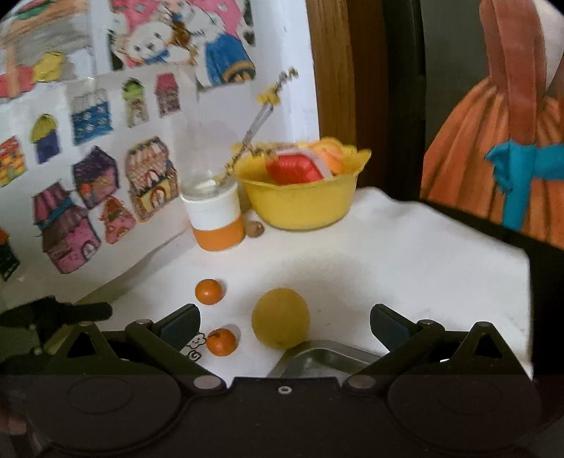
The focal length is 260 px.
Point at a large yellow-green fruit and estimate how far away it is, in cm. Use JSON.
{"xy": [281, 314], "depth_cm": 22.4}
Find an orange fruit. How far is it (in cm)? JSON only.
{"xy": [222, 342], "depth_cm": 23.4}
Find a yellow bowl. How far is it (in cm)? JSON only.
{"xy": [312, 205], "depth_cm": 34.8}
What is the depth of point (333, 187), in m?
0.331
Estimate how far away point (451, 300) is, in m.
0.259
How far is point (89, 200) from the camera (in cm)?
24.6
